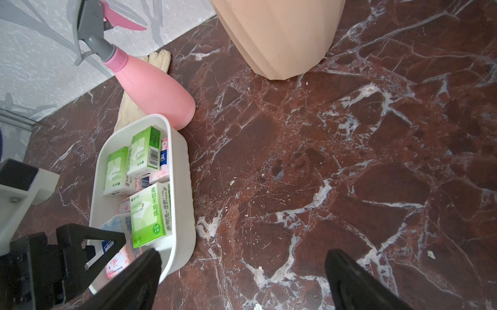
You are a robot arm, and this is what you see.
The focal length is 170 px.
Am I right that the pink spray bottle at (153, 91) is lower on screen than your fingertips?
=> No.
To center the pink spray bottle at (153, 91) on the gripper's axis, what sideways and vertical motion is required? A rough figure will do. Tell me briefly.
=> Shift it 15 centimeters to the left and 5 centimeters up.
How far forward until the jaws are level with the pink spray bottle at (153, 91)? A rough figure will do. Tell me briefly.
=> 24 centimeters in the pointing direction.
